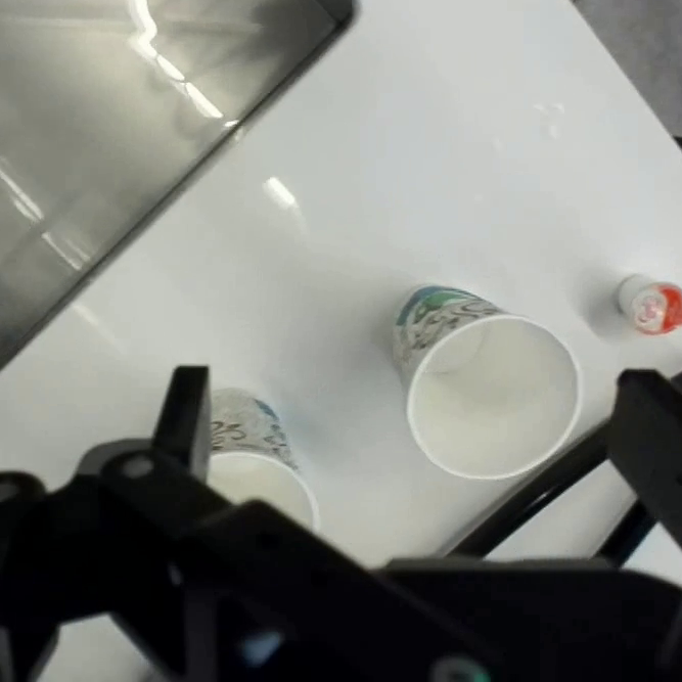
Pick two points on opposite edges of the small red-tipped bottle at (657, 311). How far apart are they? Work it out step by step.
True span ≈ 3.3 cm
Endpoints: (652, 335), (665, 282)
Span in pixels = √((665 − 652)² + (335 − 282)²) = 55 px
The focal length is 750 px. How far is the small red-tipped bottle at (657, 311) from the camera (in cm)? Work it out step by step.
Depth = focal length × true span ÷ span in pixels = 750 × 3.3 ÷ 55 = 45.0 cm
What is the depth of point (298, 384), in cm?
48.5
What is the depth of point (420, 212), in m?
0.456
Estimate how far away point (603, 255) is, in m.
0.468
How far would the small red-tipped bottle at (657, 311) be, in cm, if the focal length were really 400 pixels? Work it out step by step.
Depth = focal length × true span ÷ span in pixels = 400 × 3.3 ÷ 55 = 24.0 cm
